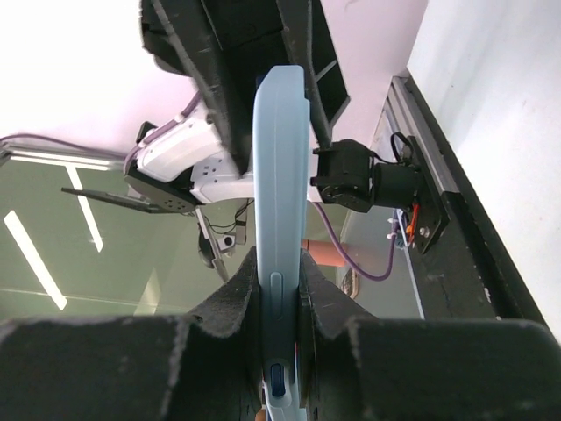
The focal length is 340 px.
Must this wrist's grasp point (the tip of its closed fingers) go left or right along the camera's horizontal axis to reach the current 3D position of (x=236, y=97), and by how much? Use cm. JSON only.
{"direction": "left", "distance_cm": 2.4}

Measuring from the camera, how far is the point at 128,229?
946mm

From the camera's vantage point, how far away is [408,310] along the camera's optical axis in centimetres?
48.8

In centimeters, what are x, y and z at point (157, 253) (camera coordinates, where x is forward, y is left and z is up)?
(94.9, 35.3, -11.2)

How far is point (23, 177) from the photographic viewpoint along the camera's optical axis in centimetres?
91.4

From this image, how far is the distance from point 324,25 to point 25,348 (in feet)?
0.67

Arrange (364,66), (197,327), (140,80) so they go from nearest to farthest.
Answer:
1. (197,327)
2. (364,66)
3. (140,80)

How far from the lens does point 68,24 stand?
657mm

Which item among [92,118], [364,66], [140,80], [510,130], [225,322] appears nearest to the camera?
[225,322]

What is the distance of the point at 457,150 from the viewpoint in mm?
406

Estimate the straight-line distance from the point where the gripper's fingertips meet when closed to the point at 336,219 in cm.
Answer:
89.3

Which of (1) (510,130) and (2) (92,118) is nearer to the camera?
(1) (510,130)

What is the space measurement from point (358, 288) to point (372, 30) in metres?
0.53

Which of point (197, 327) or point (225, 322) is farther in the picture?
point (225, 322)

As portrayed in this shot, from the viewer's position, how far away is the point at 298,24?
0.16 metres

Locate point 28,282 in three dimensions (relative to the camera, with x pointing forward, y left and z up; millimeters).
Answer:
(901, 681, -186)

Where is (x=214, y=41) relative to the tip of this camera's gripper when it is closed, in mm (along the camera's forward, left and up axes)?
(27, 35, 105)

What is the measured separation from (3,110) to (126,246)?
0.43 meters

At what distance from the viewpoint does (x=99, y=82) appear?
742 millimetres

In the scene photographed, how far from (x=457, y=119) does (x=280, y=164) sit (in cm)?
40.6

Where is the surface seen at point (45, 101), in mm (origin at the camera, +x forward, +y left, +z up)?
(790, 558, 260)

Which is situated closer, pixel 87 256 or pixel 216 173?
pixel 216 173

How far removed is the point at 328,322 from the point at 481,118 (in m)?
0.37

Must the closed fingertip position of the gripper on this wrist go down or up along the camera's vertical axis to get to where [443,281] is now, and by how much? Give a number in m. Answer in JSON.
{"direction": "down", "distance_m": 0.062}

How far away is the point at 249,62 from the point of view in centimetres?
20.0

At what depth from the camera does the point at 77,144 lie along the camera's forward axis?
0.88m

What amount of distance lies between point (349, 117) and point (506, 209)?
508 millimetres
